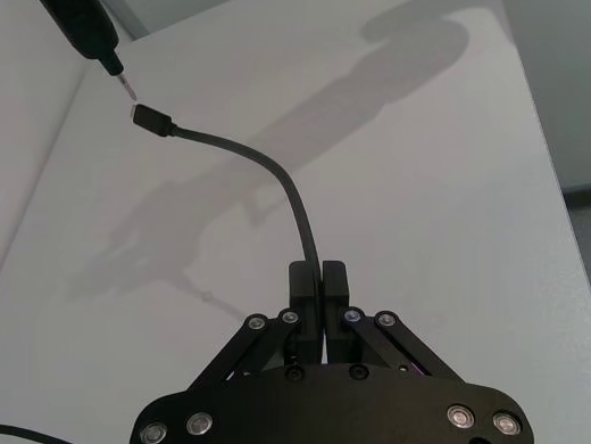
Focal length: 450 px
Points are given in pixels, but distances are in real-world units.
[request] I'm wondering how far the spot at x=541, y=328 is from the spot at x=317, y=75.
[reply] 326 mm
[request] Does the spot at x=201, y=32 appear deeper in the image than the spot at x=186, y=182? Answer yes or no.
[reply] yes
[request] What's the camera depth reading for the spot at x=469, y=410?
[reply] 108 mm
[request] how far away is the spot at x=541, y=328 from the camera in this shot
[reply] 251 mm
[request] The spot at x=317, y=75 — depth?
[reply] 469 mm
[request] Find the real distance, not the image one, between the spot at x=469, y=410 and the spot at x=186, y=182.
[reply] 396 mm
